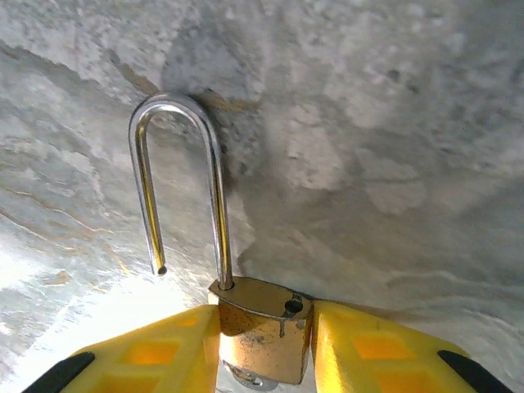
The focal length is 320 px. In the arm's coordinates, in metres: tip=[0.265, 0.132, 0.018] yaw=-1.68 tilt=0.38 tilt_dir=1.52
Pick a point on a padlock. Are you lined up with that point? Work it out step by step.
Padlock: pixel (260, 332)
Spot straight below the gripper: (266, 317)
Gap right in the image ≈ 0.000 m
Gap up in the image ≈ 0.001 m
Image right, in the arm's axes = (cos(yaw), sin(yaw)) = (cos(-1.68), sin(-1.68)) = (-0.109, -0.994)
Image up, in the arm's axes = (-sin(yaw), cos(yaw)) = (0.994, -0.109)
Move = gap right × image right + gap up × image up = 0.000 × (-0.109, -0.994) + 0.001 × (0.994, -0.109) = (0.001, 0.000) m
New position = tip + move = (0.265, 0.132) + (0.001, 0.000) = (0.266, 0.132) m
Distance to move = √(0.001² + 0.000²) = 0.001 m
Lined up (within 0.02 m)? 0.001 < 0.02, so yes
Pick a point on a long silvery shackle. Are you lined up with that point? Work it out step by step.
Long silvery shackle: pixel (214, 205)
Spot straight below the gripper: (266, 317)
Gap right in the image ≈ -0.014 m
Gap up in the image ≈ 0.035 m
Image right, in the arm's axes = (cos(yaw), sin(yaw)) = (cos(-1.68), sin(-1.68)) = (-0.109, -0.994)
Image up, in the arm's axes = (-sin(yaw), cos(yaw)) = (0.994, -0.109)
Move = gap right × image right + gap up × image up = -0.014 × (-0.109, -0.994) + 0.035 × (0.994, -0.109) = (0.036, 0.010) m
New position = tip + move = (0.265, 0.132) + (0.036, 0.010) = (0.301, 0.142) m
Distance to move = √(0.036² + 0.010²) = 0.037 m
Lined up (within 0.02 m)? 0.037 ≥ 0.02, so no
